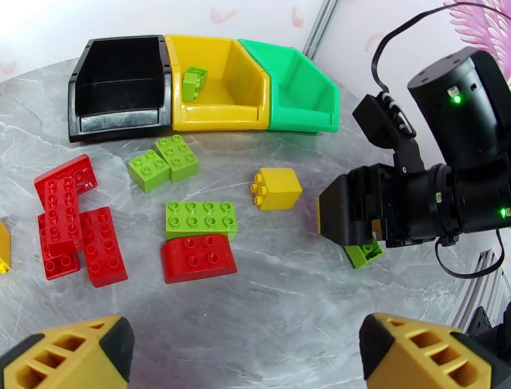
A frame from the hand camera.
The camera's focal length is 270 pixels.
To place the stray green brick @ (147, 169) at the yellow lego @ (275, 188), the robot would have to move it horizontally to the right in the image.
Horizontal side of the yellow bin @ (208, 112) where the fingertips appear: right
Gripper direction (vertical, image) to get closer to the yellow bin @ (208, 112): up.
